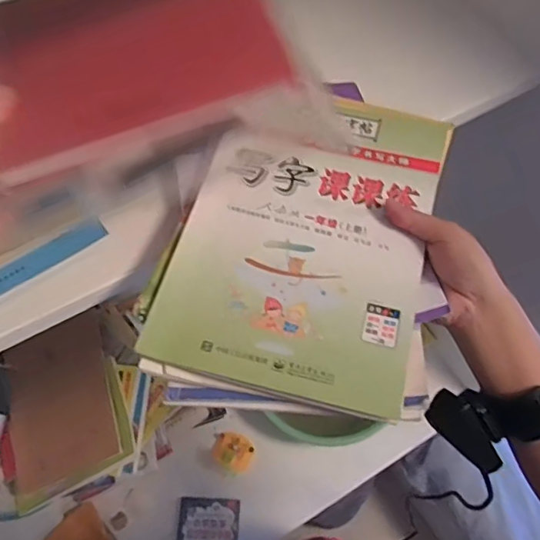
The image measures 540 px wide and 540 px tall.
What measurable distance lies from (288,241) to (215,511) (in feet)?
2.148

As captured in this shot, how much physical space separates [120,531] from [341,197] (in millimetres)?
760

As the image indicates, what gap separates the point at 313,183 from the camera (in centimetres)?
43.9

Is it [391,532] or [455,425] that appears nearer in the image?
[455,425]

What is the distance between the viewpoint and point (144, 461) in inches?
33.96

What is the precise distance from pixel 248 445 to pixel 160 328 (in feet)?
2.052

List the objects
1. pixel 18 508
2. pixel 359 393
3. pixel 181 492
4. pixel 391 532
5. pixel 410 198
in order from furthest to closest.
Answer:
pixel 391 532 > pixel 181 492 > pixel 18 508 > pixel 410 198 > pixel 359 393

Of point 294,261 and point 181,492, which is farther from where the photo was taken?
point 181,492

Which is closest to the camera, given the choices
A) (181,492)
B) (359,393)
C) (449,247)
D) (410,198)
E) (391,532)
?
(359,393)

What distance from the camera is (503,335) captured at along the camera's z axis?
388 mm

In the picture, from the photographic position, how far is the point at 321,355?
14.31 inches

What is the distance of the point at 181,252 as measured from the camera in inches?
15.75

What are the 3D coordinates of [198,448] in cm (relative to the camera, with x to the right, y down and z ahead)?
(-12.7, 31.6, 93.6)

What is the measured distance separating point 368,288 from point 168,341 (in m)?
0.151

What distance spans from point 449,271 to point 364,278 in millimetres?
64

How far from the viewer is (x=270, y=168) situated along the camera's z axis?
0.442m

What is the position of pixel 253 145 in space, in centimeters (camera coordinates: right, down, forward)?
(-1.4, -10.6, 45.0)

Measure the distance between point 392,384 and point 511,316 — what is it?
10.9 centimetres

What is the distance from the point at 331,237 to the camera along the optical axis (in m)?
0.416

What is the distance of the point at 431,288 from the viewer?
402mm

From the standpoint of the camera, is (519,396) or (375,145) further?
(375,145)

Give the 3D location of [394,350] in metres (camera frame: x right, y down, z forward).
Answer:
(0.087, 0.056, 0.369)

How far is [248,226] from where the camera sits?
1.371ft
